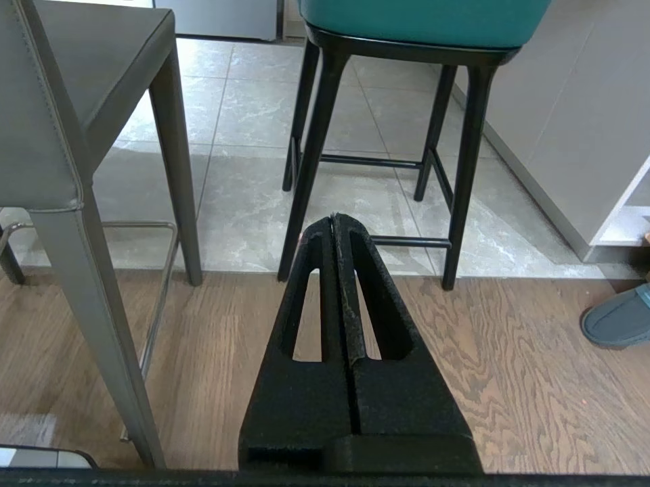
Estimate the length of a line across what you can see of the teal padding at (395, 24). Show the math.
Actual size: about 34.8 cm
Endpoints: (311, 24), (537, 24)
Size in pixels = 537 - 311 = 226 px
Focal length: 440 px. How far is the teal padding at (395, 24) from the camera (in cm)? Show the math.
Distance from the camera = focal length * actual size / size in pixels = 440 * 34.8 / 226 = 67.8 cm
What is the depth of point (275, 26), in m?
2.272
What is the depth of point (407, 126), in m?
1.690
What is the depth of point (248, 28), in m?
2.271
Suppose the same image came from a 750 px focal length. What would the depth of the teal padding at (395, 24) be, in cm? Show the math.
Distance from the camera = focal length * actual size / size in pixels = 750 * 34.8 / 226 = 115.5 cm
